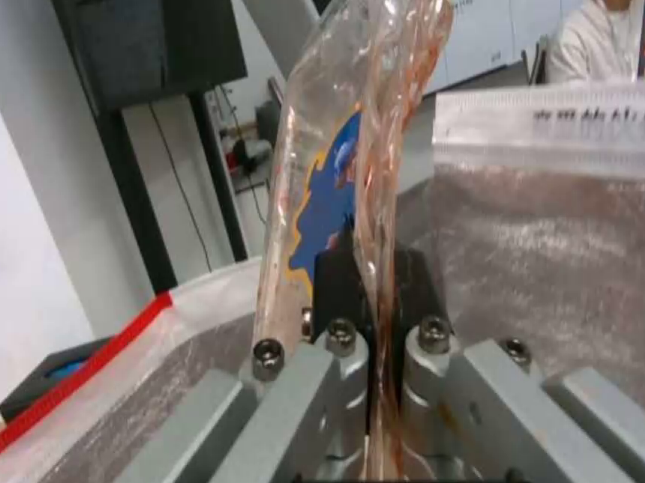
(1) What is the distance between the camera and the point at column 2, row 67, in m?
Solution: about 0.646 m
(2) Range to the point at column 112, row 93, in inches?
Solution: about 25.9 in
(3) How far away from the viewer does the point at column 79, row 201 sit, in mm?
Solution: about 766 mm
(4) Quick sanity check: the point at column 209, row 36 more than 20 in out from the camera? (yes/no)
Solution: yes
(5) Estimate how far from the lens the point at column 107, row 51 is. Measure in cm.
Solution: about 66.1 cm
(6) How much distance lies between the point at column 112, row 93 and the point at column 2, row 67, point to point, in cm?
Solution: about 18.4 cm
